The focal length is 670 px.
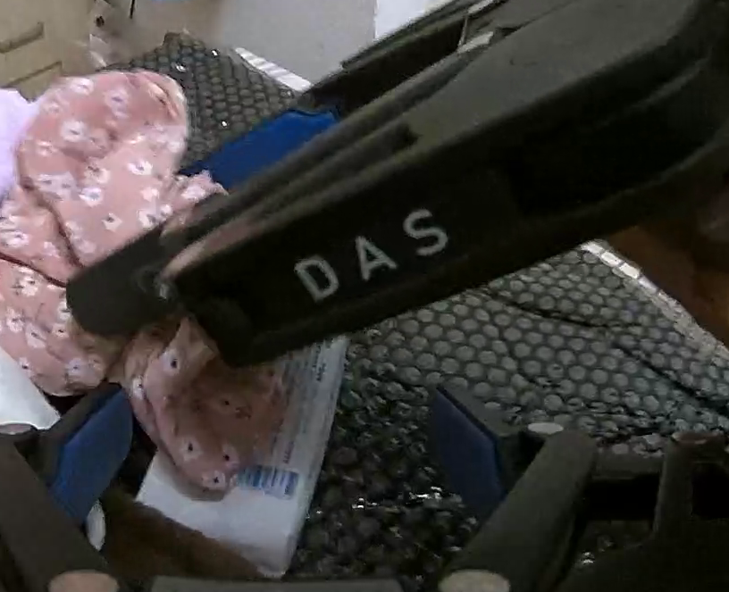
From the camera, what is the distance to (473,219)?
82 millimetres

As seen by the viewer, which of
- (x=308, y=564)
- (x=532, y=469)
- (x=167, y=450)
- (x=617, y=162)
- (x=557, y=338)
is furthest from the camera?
(x=557, y=338)

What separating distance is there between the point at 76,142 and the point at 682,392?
8.38 inches

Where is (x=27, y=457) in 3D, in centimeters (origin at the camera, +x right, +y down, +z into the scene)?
(-5.5, 2.8, 9.9)

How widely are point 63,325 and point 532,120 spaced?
13.0 cm

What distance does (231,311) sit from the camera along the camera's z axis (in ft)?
0.321

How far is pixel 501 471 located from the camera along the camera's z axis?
0.365 feet

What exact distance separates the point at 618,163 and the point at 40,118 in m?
0.147

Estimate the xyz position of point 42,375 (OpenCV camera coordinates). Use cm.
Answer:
(-8.3, 2.2, 15.8)

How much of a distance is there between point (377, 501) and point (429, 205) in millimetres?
122

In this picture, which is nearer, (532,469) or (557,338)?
(532,469)

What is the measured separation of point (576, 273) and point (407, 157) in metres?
0.201

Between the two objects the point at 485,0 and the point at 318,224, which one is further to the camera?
the point at 485,0

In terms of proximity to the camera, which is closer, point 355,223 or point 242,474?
point 355,223

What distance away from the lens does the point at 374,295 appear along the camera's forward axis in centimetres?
9.1

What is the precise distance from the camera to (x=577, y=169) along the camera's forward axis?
0.077m

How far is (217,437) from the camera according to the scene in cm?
15.2

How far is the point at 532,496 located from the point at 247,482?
9.0cm

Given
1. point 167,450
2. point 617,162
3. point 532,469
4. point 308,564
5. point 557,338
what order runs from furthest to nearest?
point 557,338
point 308,564
point 167,450
point 532,469
point 617,162

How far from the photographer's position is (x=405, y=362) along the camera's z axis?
8.67 inches

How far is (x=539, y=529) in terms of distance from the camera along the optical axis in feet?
0.254

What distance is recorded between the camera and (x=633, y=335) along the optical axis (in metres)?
0.238

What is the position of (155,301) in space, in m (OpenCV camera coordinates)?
(-0.045, 0.001, 0.138)
